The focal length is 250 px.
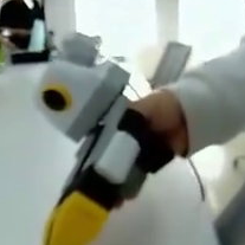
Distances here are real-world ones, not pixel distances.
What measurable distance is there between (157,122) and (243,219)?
0.144 meters

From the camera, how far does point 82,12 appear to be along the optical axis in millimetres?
4974

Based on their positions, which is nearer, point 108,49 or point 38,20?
point 38,20

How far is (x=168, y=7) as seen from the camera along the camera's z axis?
502.1cm

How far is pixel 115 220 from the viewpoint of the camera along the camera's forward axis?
0.254 metres

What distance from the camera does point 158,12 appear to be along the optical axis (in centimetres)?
505.3

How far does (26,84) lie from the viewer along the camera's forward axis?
96.0cm

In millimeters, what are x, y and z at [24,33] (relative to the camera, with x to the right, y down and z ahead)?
(-779, -794, 1961)

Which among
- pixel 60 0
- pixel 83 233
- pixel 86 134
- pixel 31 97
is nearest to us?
pixel 83 233

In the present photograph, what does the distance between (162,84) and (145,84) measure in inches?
3.06

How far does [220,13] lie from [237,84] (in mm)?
5700

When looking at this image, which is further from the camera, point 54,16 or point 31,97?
point 54,16

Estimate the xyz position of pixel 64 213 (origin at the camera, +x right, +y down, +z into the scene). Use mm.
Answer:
(-33, 53, 137)

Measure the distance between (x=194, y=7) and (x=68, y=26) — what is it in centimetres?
277.8

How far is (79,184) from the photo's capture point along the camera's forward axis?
0.152 m

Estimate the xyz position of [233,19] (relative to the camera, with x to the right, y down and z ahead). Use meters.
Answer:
(2.620, -2.327, 4.925)

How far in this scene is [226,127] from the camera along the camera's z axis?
257mm

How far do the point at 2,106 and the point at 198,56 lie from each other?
526.2cm

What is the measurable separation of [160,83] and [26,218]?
0.959 m

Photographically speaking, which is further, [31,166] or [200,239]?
[31,166]

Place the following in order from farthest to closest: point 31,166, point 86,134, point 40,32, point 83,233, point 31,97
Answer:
point 40,32, point 31,97, point 31,166, point 86,134, point 83,233

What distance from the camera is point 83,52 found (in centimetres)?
21.1

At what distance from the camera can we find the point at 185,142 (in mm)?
249
